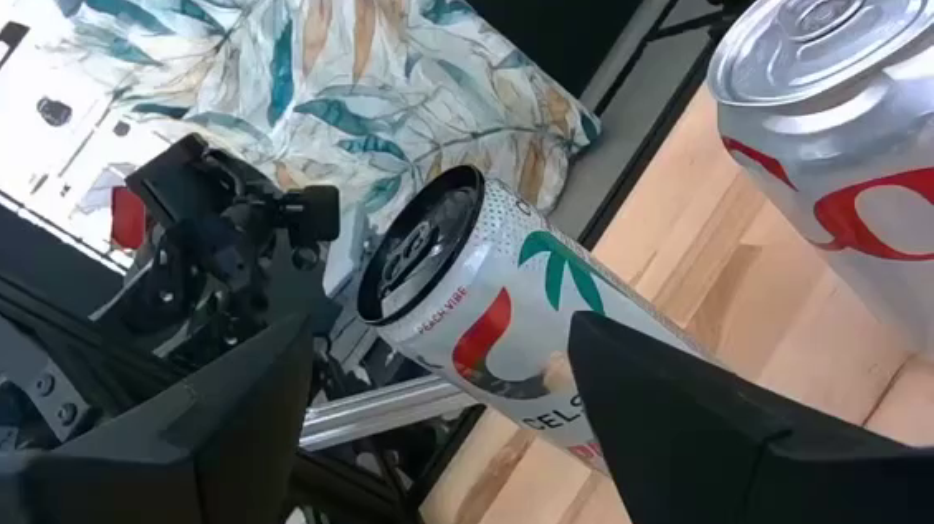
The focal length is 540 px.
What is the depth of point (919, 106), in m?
0.101
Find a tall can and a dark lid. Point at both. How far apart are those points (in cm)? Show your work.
Tall can: at (480, 281), depth ≈ 13.2 cm
Dark lid: at (428, 232), depth ≈ 15.0 cm
Difference across the image ≈ 1.7 cm
Depth difference = 15.0 - 13.2 = 1.8 cm
Distance = √(difference across the image² + depth difference²) = √(1.7² + 1.8²) = 2.5 cm
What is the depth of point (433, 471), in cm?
34.0
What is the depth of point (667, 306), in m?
0.268
